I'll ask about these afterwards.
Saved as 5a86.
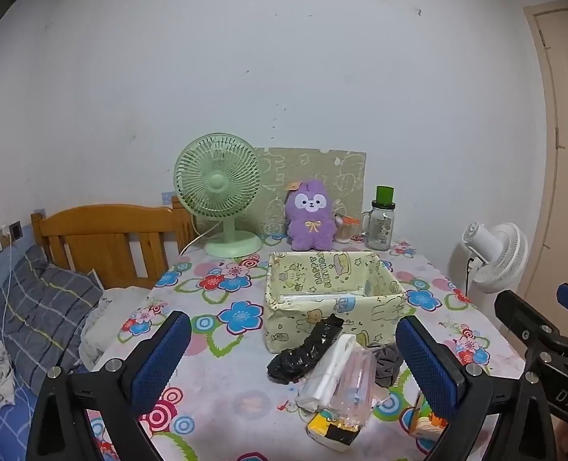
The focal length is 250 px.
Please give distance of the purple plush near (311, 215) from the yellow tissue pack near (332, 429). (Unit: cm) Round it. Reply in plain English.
I get 56 centimetres.
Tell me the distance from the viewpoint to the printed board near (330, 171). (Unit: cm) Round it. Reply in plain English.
Maybe 77 centimetres.
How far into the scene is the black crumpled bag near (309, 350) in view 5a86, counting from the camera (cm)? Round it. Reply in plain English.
It's roughly 27 centimetres from the lens.
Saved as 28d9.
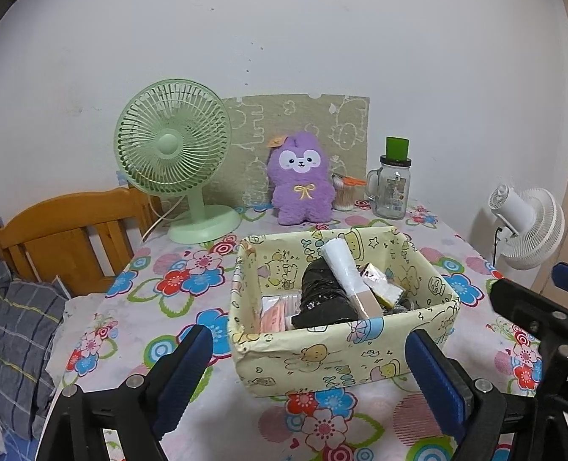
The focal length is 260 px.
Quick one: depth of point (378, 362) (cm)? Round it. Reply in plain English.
Point (378, 362) sits about 19 centimetres away.
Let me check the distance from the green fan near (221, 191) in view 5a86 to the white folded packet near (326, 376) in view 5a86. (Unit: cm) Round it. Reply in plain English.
It's about 45 centimetres.
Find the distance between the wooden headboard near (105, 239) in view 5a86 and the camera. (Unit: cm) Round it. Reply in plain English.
The depth is 79 centimetres.
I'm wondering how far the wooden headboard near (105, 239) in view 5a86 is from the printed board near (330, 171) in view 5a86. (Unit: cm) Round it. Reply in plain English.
~88 centimetres
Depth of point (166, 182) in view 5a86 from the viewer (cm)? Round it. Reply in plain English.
Depth: 76 centimetres.
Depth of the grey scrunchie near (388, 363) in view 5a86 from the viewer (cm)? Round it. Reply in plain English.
I'd say 25 centimetres.
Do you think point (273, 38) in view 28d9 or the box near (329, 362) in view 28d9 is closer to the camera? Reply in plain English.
The box near (329, 362) in view 28d9 is nearer.
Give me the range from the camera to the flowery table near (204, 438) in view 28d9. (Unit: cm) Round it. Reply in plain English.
Close to 17 centimetres.
